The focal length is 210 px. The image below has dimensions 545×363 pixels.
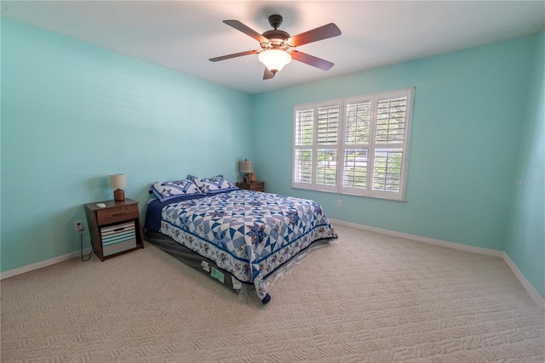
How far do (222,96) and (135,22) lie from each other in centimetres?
203

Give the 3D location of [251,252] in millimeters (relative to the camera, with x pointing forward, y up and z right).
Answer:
(1883, -630, -184)

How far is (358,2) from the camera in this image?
184cm

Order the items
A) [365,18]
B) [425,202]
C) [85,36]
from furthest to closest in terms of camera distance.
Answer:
[425,202], [85,36], [365,18]

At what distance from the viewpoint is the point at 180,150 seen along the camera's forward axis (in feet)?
11.9

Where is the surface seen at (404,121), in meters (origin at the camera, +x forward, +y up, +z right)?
(3.10, 0.88, 1.92)

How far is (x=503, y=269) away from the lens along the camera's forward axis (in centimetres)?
238

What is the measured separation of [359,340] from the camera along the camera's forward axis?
1.49 metres

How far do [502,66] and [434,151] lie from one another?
1.12m

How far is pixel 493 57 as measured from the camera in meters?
2.51

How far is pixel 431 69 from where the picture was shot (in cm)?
287

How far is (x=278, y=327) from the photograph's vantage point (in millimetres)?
1595

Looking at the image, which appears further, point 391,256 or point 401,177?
point 401,177

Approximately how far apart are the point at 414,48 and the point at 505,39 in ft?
3.03

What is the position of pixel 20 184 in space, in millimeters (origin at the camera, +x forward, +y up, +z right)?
(2221, -35, -2624)

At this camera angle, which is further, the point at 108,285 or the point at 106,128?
the point at 106,128

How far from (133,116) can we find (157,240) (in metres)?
1.78

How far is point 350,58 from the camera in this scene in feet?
9.60

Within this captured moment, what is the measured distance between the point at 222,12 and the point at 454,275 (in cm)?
352

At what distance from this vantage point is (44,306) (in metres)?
1.78

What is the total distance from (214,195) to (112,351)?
2321mm

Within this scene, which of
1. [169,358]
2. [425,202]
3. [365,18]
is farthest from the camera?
[425,202]

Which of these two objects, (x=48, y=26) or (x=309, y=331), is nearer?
(x=309, y=331)
